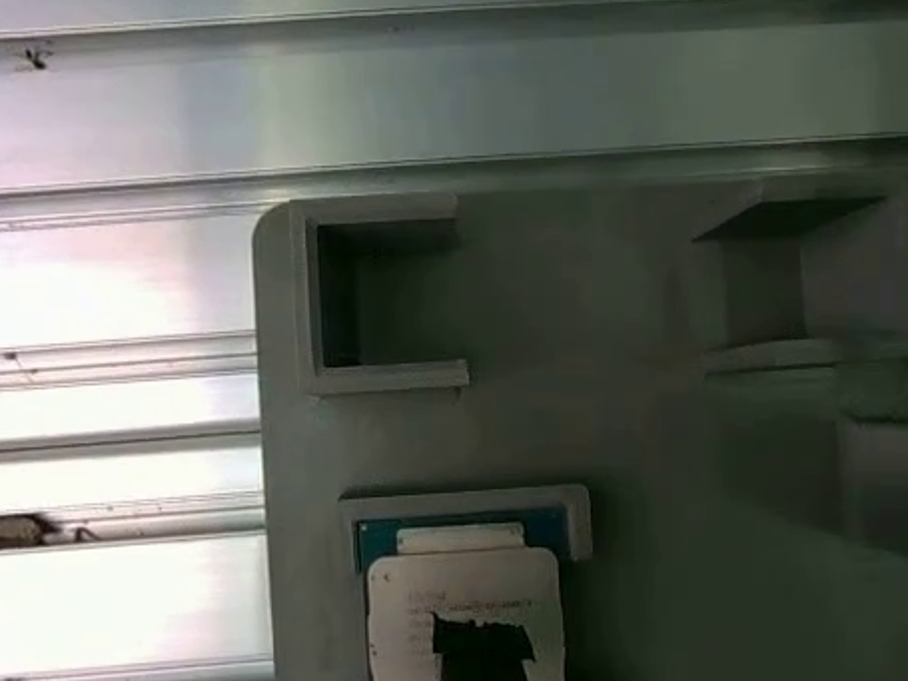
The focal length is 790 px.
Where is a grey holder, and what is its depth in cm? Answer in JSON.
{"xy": [807, 262], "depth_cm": 19.1}
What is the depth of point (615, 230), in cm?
19.4
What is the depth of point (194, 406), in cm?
19.6
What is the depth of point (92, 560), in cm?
19.3
